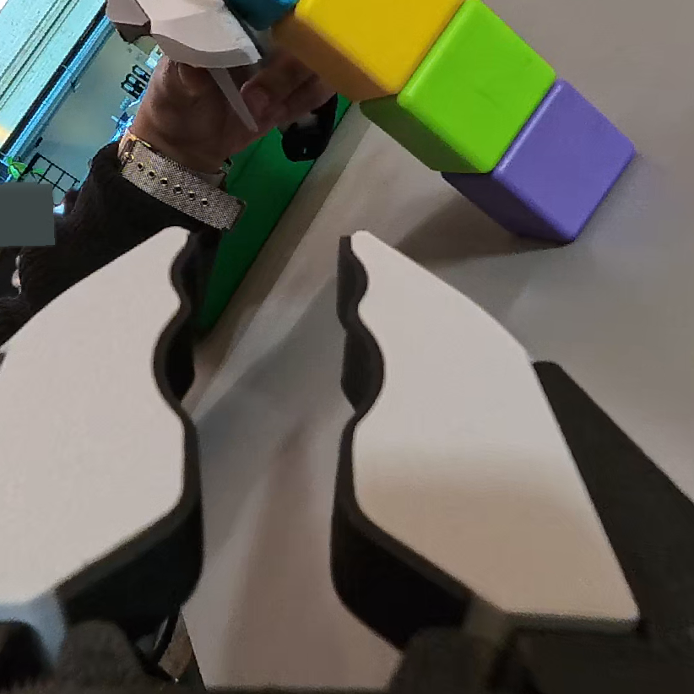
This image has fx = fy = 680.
depth from camera for the surface at x=422, y=110
[mm] Leave out the unit.
210
Determine whether the surface at x=596, y=356 is positioned at a distance of less than 400 millimeters from the camera.
Yes
which is deeper the surface at x=258, y=499 or the surface at x=478, y=154
surface at x=258, y=499
which one closer to camera, the surface at x=290, y=166 or the surface at x=572, y=289?
surface at x=572, y=289
What's the 3D distance the surface at x=290, y=166 to the surface at x=596, y=356? [mm] Leave out the unit.
402
